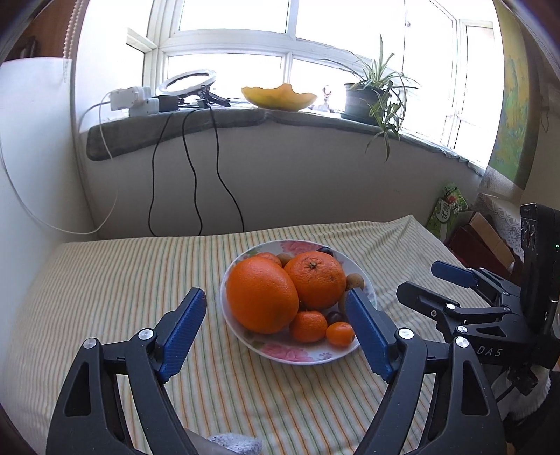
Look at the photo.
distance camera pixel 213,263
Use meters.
approx. 0.297 meters
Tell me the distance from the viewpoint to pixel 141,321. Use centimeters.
approx. 20.2 centimeters
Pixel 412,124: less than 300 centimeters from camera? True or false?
true
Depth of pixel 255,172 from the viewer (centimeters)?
approx. 47.7 centimeters
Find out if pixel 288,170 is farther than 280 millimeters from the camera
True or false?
true
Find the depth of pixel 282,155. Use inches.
approx. 18.5 inches
